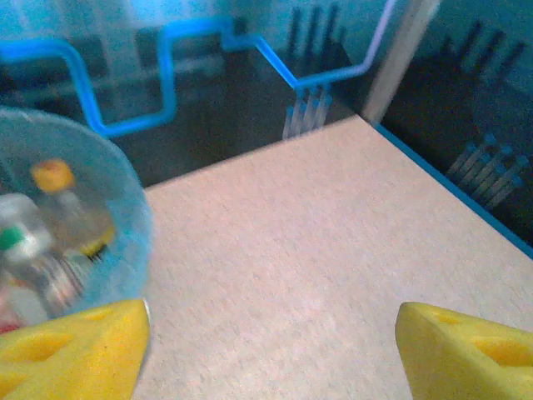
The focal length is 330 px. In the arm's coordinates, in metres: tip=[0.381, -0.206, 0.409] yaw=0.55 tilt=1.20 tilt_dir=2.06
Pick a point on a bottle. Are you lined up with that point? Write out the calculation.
Bottle: pixel (77, 214)
Where the gripper would land, going straight down: below the picture
Gap right in the picture: about -0.170 m
Gap up in the picture: about 0.168 m
Picture right, in the arm's axes = (cos(yaw), sin(yaw)) = (cos(0.55), sin(0.55)) = (0.853, 0.523)
Picture up, in the arm's axes = (-sin(yaw), cos(yaw)) = (-0.523, 0.853)
Move = gap right * picture right + gap up * picture up = -0.170 * (0.853, 0.523) + 0.168 * (-0.523, 0.853) = (-0.233, 0.054) m
New position = tip + move = (0.381, -0.206) + (-0.233, 0.054) = (0.148, -0.152) m
Distance to move = sqrt((-0.233)^2 + 0.054^2) = 0.239 m
Lined up (within 0.02 m)? 0.239 >= 0.02, so no
